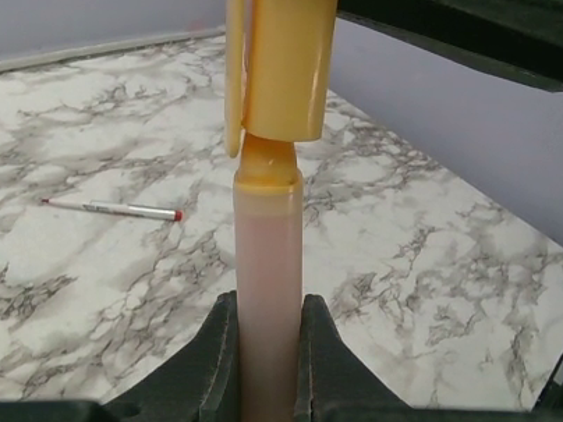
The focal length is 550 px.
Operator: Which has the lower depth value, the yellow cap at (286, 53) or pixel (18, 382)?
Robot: The yellow cap at (286, 53).
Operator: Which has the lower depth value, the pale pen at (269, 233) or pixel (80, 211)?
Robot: The pale pen at (269, 233).
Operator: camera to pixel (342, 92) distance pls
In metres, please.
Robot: 0.940 m.
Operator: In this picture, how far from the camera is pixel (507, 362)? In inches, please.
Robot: 21.7 in.
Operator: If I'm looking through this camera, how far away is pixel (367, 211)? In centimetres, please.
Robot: 68.5 cm.
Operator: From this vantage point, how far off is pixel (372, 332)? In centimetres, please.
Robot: 53.3 cm.
